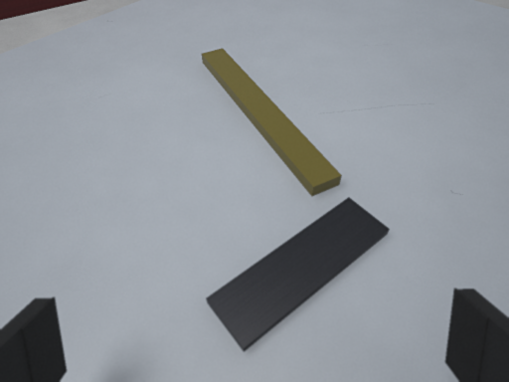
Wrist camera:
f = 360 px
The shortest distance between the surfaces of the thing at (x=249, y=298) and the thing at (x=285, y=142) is 1.0 cm.
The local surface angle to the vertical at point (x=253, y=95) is 90°.
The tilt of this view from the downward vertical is 41°.
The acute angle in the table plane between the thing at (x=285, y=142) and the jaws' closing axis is 64°.
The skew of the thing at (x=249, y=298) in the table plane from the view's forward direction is 52°.
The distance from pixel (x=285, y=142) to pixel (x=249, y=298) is 8.3 cm.
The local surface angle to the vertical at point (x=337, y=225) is 90°.
